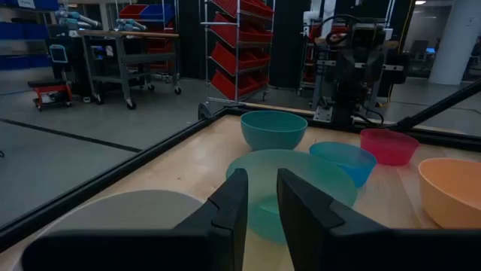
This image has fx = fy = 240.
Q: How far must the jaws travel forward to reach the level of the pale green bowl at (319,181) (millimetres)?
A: ~220mm
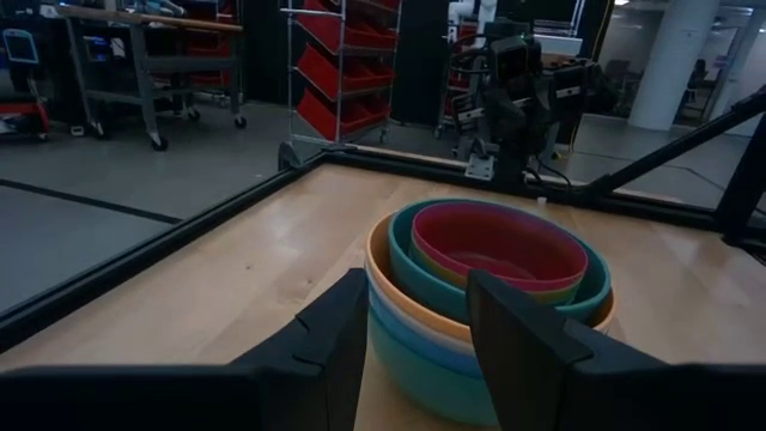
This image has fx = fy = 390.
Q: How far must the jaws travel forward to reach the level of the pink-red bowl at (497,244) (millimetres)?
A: ~207mm
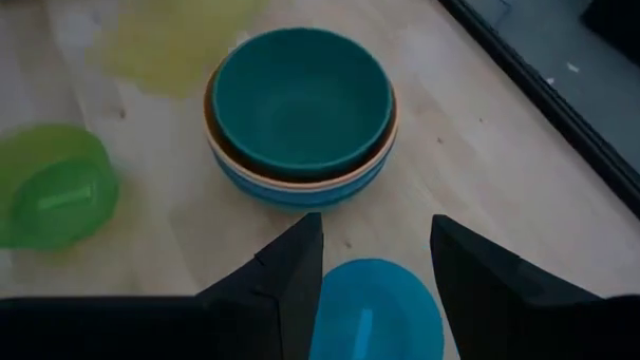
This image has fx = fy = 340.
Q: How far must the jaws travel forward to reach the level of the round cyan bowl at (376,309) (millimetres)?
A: ~161mm
